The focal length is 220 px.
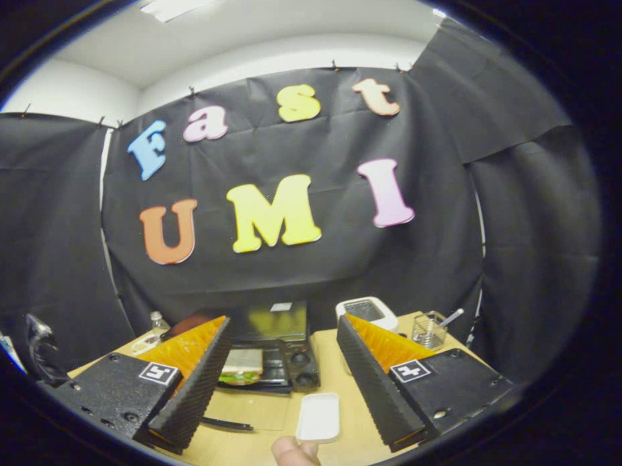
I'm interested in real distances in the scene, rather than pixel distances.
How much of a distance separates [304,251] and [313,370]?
0.533m

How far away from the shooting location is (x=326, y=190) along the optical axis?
0.850 m

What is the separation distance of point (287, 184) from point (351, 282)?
51.5cm

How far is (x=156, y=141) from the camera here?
789 mm

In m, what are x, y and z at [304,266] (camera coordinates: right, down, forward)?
(-0.024, 0.147, 0.836)

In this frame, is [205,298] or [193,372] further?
[205,298]

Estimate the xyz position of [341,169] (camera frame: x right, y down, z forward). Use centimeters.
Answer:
(13.3, -29.5, 84.5)

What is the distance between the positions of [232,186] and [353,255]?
599mm

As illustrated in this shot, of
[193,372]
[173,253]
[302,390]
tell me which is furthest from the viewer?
[173,253]

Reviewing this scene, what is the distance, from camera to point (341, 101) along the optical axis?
2.774 ft

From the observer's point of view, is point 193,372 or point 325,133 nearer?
point 193,372

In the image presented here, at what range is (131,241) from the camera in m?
0.715

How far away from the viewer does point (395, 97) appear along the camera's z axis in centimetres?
82.4

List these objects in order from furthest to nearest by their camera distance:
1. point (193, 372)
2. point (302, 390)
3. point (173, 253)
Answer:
point (173, 253), point (302, 390), point (193, 372)

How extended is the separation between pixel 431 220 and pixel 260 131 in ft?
2.847

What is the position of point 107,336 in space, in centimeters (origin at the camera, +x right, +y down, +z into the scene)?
(-89.0, 55.3, 51.9)

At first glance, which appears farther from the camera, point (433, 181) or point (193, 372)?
point (433, 181)

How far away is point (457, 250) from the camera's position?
2.674 ft

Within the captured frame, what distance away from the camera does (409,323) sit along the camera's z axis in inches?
28.29

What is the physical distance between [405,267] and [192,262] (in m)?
0.893

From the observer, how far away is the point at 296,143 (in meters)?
0.852

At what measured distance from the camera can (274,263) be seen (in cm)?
83.6

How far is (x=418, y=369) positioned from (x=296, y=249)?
785 millimetres
